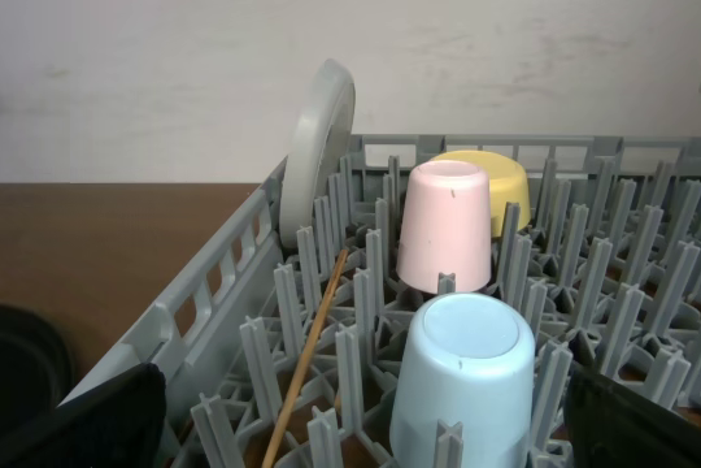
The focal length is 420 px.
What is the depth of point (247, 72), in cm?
57.2
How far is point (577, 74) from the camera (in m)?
0.52
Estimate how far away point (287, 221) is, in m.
0.36
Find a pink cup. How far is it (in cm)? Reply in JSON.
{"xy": [445, 228], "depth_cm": 29.7}
